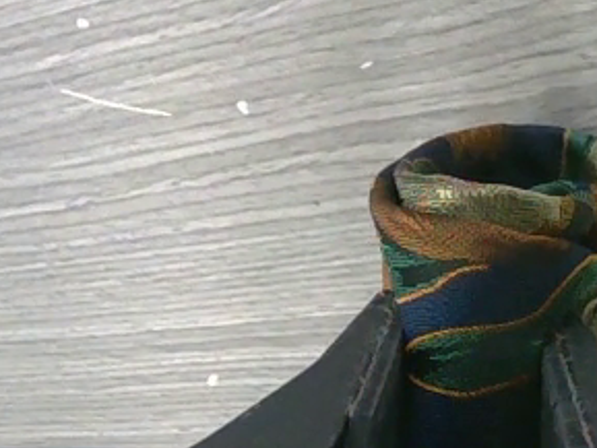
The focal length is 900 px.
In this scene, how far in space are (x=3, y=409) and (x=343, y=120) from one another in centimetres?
14.7

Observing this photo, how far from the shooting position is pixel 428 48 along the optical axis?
202mm

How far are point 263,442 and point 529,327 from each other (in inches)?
1.65

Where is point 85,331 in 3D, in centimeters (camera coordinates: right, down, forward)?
(-5.8, 3.0, 26.9)

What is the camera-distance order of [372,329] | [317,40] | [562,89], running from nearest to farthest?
[372,329] → [562,89] → [317,40]

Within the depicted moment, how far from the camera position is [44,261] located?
0.901 ft

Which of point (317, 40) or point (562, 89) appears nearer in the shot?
point (562, 89)

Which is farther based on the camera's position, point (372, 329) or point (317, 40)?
point (317, 40)

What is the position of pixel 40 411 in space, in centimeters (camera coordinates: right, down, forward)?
(-7.3, 5.5, 28.3)

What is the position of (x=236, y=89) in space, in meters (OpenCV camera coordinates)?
(-0.014, -0.034, 0.231)

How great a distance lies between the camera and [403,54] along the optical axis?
0.673ft

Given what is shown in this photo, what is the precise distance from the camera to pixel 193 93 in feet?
0.78

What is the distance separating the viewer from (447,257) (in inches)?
4.46

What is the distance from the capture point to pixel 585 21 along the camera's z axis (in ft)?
0.59

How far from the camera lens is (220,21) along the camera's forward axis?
0.23 metres

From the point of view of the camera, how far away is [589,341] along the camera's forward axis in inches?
4.58

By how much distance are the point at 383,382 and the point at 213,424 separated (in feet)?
0.49

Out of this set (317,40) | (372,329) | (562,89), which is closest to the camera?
(372,329)

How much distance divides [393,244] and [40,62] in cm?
17.5

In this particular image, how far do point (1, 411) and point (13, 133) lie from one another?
0.278 feet

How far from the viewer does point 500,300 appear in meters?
0.11

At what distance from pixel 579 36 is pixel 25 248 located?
172 mm
